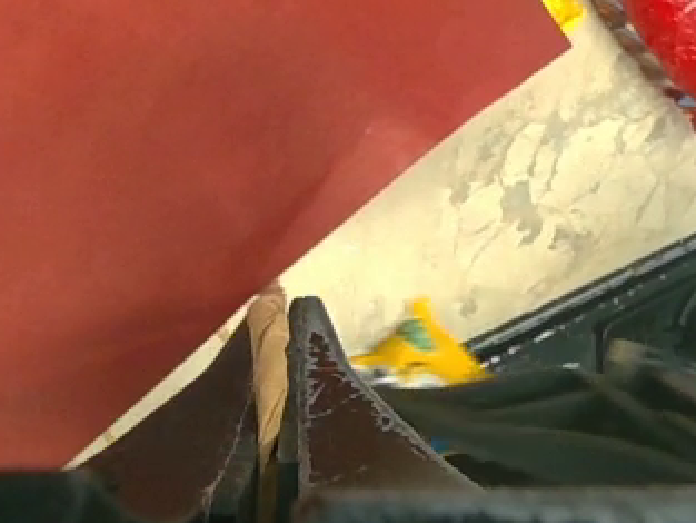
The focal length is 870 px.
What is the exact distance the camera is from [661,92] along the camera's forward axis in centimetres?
58.0

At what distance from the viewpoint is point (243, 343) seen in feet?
0.41

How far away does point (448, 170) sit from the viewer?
1.689ft

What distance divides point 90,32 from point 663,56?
455 mm

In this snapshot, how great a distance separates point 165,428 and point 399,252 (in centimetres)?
42.9

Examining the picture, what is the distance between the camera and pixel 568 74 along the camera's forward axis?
0.54m

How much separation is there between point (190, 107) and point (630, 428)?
178 mm

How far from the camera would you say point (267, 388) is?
107mm

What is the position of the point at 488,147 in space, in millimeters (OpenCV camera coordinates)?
(85, -70, 525)

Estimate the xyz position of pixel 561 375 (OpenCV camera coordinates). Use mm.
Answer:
(76, 40, 317)

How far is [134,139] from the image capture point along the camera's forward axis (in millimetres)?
160

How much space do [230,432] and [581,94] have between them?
0.50 meters

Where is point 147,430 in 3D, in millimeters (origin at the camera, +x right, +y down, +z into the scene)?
(-21, 18, 93)

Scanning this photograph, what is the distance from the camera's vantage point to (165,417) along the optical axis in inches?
3.81

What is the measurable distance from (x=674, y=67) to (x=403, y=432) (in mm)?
502

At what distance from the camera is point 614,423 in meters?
0.28

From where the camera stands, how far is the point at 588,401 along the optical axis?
0.29 m
